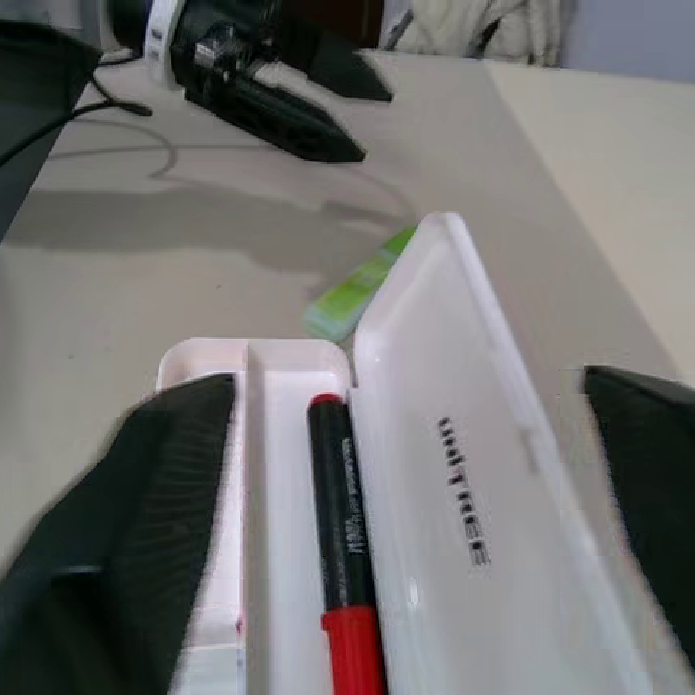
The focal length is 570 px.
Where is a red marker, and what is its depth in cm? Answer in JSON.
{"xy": [351, 618], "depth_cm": 19.0}
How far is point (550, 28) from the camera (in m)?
1.10
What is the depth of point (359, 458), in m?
0.24
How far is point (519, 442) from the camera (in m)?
0.15
